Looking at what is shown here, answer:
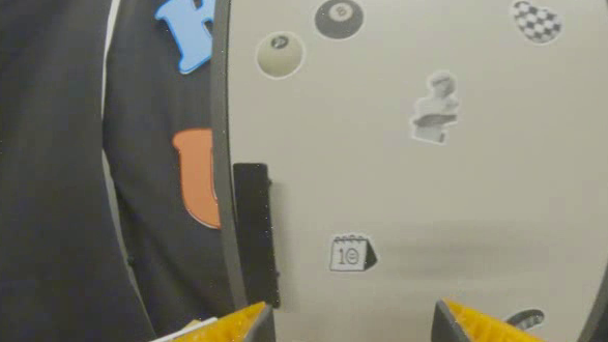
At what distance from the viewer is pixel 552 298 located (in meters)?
0.239

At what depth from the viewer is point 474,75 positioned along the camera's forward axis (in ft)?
0.787

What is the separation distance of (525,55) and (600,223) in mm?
184

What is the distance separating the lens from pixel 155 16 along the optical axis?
996mm

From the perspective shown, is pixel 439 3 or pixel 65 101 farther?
pixel 65 101

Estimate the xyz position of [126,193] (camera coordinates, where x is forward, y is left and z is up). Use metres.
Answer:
(1.066, 0.618, -0.080)

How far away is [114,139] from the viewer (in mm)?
1070

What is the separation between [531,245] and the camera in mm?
242

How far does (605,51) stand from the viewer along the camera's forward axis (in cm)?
18.9

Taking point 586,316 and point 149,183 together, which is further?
point 149,183

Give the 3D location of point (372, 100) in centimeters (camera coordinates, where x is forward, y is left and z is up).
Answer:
(27.3, -5.6, 6.8)

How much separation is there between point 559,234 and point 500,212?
0.065 meters

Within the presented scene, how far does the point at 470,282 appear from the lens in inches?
10.50

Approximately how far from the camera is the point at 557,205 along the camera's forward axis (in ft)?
0.752

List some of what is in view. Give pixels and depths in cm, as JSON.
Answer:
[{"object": "cabinet door", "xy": [427, 162], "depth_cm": 26.5}, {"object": "pale shoe cabinet", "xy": [458, 193], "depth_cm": 26.0}]

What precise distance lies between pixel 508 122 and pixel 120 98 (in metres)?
1.184

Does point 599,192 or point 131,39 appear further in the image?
point 131,39

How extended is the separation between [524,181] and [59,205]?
1.217 metres
